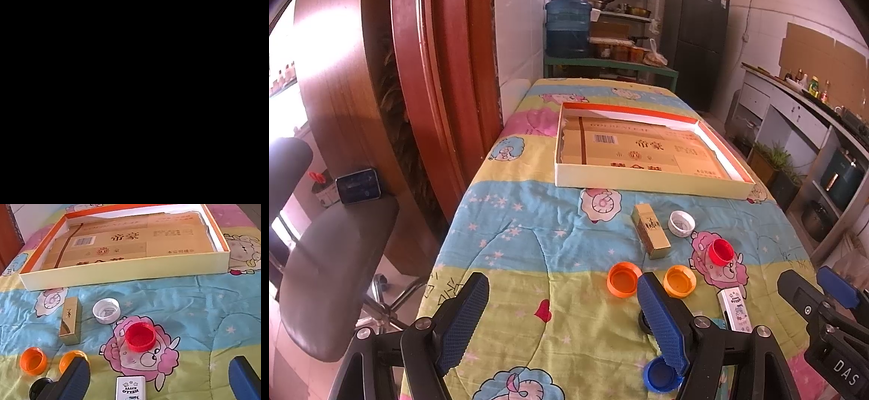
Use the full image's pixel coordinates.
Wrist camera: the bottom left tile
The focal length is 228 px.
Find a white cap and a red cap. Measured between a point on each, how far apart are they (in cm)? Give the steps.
White cap: pixel (106, 311), depth ~ 25.9 cm
Red cap: pixel (140, 337), depth ~ 22.9 cm
Offset across the image ~ 4.8 cm
Depth offset = 25.9 - 22.9 = 3.0 cm
Total distance = sqrt(offset across the image**2 + depth offset**2) = sqrt(4.8**2 + 3.0**2) = 5.7 cm
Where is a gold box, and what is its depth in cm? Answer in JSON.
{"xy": [71, 321], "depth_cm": 23.5}
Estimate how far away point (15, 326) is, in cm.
25.6
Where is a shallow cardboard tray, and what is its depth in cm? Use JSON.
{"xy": [122, 276], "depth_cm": 29.5}
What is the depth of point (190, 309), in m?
0.253
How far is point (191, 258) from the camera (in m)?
0.280
